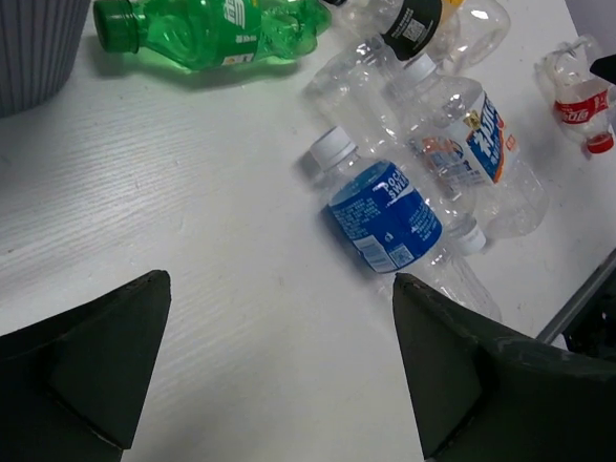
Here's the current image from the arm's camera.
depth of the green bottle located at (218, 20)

about 25.4 centimetres

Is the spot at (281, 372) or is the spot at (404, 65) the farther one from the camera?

the spot at (404, 65)

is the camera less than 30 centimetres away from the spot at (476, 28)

no

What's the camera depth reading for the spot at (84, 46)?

about 26.0 centimetres

